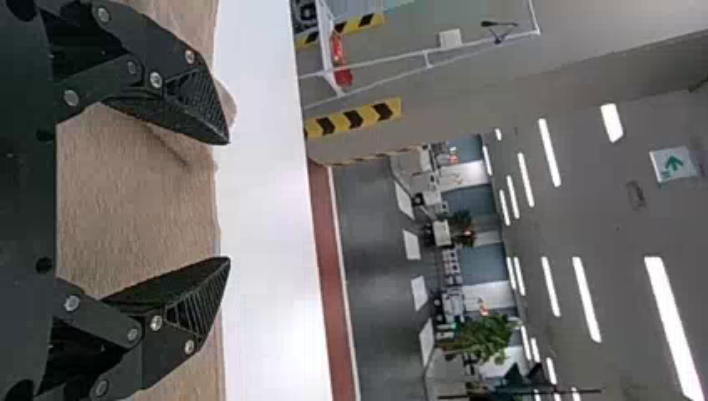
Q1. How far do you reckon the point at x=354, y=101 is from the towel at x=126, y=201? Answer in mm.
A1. About 2141 mm, straight-line.

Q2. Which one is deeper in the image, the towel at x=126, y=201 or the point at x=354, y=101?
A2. The point at x=354, y=101 is the farther one.

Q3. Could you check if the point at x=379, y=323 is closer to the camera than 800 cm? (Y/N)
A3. Y

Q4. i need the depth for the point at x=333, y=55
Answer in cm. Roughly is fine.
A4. Depth: 211 cm.

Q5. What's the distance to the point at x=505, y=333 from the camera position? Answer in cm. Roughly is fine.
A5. The camera is 880 cm from the point at x=505, y=333.

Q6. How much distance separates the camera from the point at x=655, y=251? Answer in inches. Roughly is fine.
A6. About 133 in.

